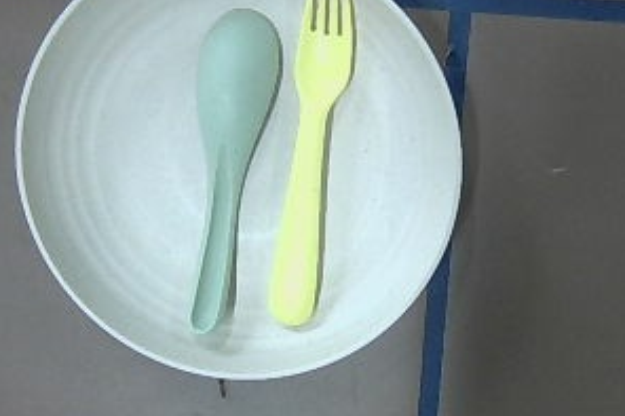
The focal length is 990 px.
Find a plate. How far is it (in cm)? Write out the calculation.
Location: (108, 127)
Edges: (18, 140), (458, 171)
Apparent span = √((458 − 18)² + (171 − 140)²) = 441 px
Actual span ≈ 19.3 cm
Distance = focal length × actual span ÷ apparent span = 990 × 19.3 ÷ 441 = 43.3 cm
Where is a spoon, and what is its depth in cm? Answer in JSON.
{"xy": [239, 53], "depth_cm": 43.6}
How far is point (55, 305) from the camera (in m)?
0.476
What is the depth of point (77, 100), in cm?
44.2
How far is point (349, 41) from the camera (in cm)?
43.3
